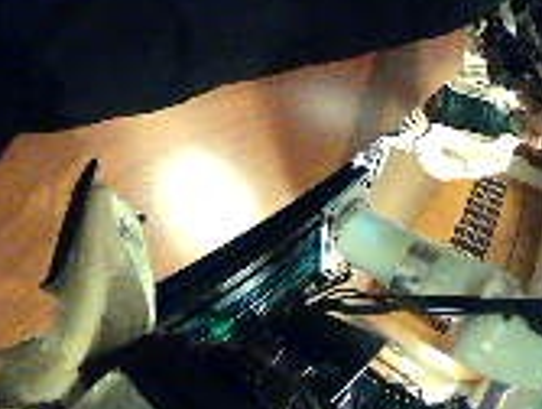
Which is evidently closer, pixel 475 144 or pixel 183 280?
pixel 183 280

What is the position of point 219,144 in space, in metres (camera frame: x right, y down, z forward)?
(-0.029, -0.032, 0.131)

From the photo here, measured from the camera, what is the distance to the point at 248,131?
0.460ft

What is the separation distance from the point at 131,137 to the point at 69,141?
0.091 feet

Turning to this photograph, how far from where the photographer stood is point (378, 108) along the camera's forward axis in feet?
0.781

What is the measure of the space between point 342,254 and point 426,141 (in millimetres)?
781

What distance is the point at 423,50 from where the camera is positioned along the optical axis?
0.270 meters

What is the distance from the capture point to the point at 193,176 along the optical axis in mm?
131

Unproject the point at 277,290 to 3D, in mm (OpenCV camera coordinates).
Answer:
(11, 136, 390)

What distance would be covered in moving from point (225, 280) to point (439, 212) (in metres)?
5.378

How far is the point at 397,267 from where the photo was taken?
34.0 centimetres

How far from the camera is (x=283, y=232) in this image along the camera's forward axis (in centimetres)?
33.4

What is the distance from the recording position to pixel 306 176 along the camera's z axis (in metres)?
0.202

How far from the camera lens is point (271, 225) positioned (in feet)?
1.123

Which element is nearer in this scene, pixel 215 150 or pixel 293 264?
pixel 215 150

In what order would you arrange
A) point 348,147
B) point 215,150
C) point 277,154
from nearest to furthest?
point 215,150, point 277,154, point 348,147

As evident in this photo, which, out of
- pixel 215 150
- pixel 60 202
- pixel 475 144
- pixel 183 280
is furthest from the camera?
pixel 475 144

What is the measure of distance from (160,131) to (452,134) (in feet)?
3.579

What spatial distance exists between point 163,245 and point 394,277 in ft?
1.074

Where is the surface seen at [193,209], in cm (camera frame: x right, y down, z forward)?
(-4.5, 0.4, 14.2)

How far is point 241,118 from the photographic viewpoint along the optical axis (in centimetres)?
13.2

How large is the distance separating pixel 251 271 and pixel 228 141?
22.0cm

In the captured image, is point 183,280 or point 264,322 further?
point 264,322
